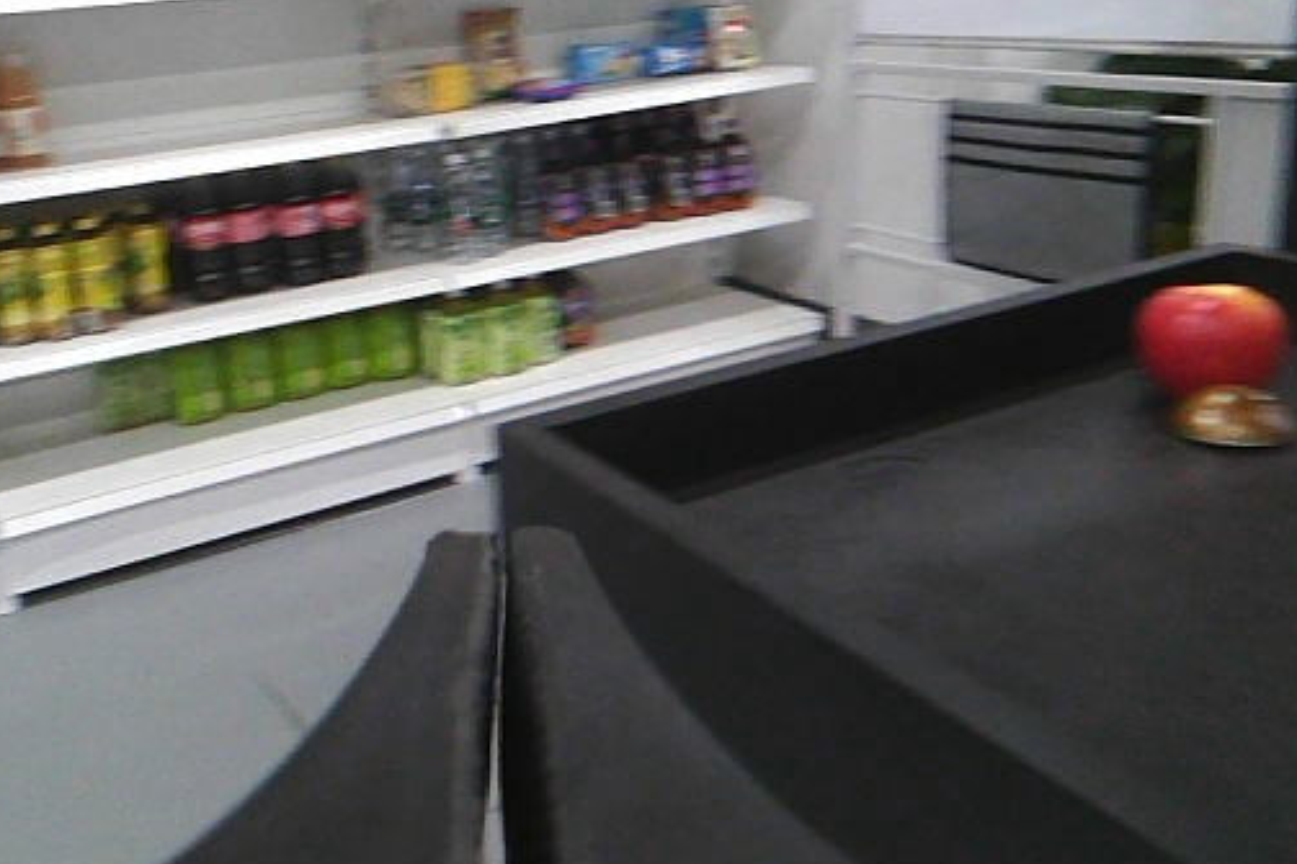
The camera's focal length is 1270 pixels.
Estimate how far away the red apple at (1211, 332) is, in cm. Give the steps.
True size: about 7.4 cm
Endpoints: (1208, 284), (1215, 382)
Size in pixels = sqrt((1215 - 1208)^2 + (382 - 284)^2) = 98 px
Depth = focal length * true size / size in pixels = 1270 * 7.4 / 98 = 95.9 cm
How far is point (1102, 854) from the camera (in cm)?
43.8
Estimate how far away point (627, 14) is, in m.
3.02
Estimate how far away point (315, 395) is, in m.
2.66
